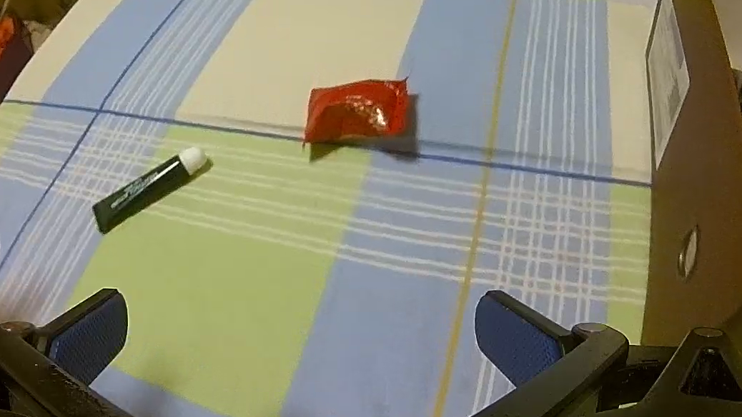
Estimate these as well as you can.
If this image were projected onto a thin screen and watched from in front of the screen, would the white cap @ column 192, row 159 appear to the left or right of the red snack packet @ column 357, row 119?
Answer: Left.
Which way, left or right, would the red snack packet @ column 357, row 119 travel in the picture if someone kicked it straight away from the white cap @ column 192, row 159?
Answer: Right.
